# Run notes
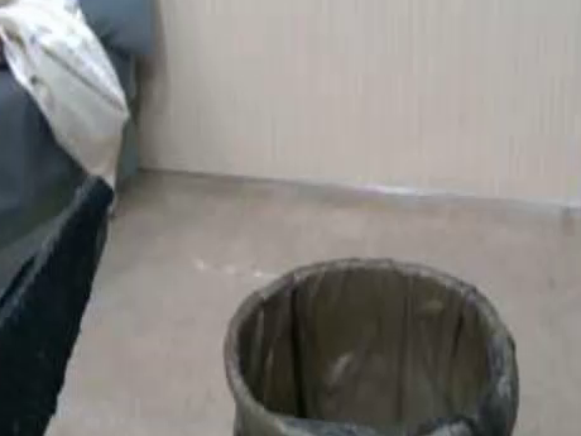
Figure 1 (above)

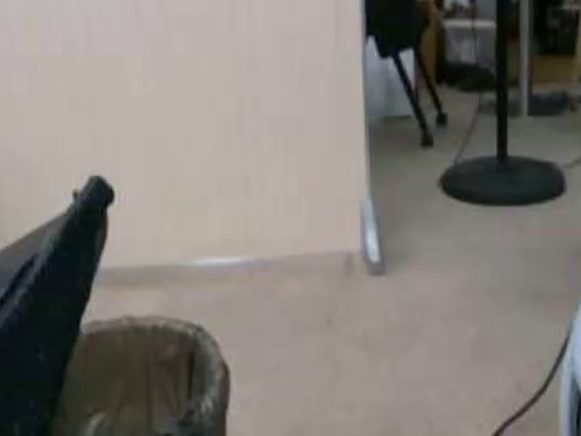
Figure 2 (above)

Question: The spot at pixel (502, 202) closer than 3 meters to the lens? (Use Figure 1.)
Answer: yes

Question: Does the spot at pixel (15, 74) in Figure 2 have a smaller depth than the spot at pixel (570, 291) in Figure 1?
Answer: no

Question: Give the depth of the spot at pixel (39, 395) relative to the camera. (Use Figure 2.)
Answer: 0.09 meters

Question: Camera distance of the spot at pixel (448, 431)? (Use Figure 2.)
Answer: 0.92 meters

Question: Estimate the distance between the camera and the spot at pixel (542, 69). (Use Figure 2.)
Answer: 3.53 meters

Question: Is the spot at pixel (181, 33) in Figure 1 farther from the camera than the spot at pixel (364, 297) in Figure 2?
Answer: yes

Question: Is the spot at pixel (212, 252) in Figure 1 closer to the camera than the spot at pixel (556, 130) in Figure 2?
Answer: yes

